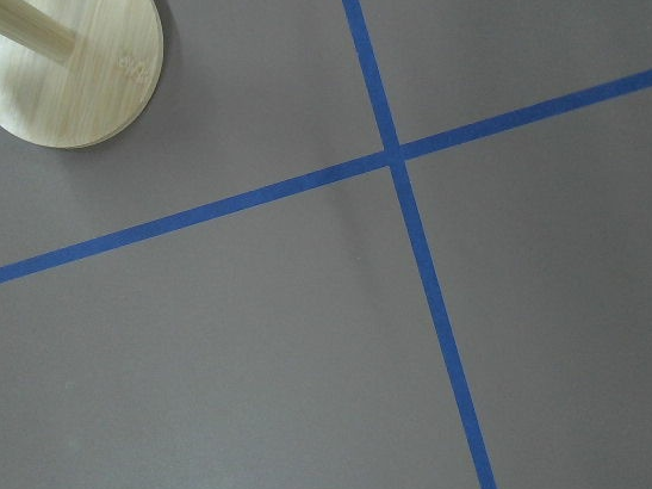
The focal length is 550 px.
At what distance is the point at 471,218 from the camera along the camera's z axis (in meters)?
0.352

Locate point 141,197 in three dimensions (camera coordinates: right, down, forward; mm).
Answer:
(-120, -31, 362)

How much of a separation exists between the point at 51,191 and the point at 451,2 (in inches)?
11.09

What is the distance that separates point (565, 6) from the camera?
34.1 cm

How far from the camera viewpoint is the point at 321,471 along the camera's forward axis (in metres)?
0.367

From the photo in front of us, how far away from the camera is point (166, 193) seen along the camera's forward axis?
0.361 m

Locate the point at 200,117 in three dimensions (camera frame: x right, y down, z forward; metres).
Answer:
(-0.080, -0.081, 0.357)

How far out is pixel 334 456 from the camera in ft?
1.201

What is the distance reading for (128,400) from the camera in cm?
37.2

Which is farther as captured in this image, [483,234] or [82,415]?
[82,415]

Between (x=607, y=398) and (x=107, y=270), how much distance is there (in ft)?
1.101

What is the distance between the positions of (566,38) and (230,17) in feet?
0.681

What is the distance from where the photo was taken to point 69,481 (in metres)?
0.378

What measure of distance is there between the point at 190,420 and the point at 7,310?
0.472 feet

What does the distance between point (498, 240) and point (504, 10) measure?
0.141 m

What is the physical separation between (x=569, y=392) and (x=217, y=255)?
0.244m

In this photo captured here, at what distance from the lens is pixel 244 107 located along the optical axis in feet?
1.165

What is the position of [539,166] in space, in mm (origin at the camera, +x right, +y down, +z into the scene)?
(133, -49, 347)

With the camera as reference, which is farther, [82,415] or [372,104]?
[82,415]

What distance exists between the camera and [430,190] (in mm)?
352
